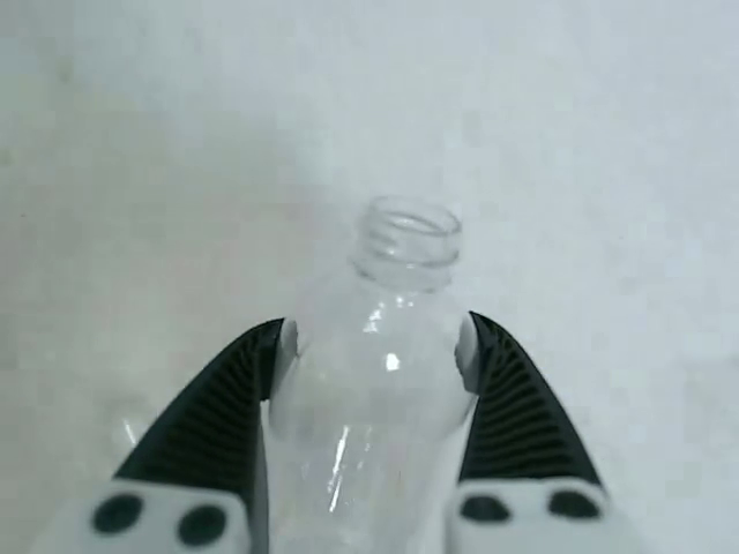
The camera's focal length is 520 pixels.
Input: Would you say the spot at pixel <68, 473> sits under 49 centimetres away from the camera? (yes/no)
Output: Yes
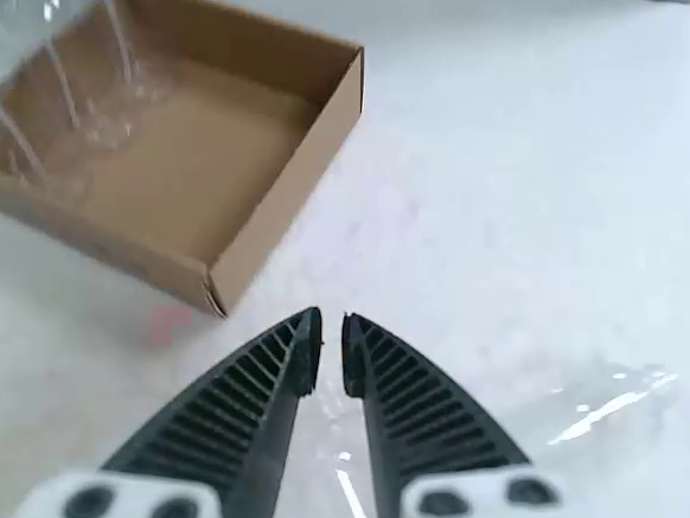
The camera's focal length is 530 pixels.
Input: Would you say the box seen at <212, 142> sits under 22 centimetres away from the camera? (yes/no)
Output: No
